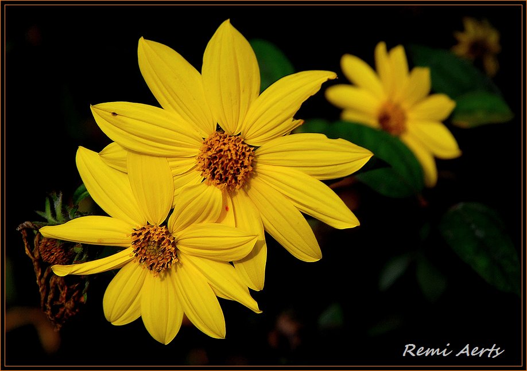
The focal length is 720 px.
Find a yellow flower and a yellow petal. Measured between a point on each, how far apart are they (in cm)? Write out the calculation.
Yellow flower: at (236, 144), depth ≈ 19.0 cm
Yellow petal: at (313, 155), depth ≈ 18.4 cm
Gap across the image ≈ 2.0 cm
Depth gap = 19.0 - 18.4 = 0.6 cm
Distance = sqrt(gap across the image^2 + depth gap^2) = sqrt(2.0^2 + 0.6^2) = 2.1 cm
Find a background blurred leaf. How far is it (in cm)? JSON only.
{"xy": [383, 150], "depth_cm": 23.2}
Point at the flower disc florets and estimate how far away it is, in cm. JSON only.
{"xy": [225, 161], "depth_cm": 18.5}
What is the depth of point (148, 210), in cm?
18.9
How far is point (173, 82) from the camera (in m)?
0.183
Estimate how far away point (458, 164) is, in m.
0.285
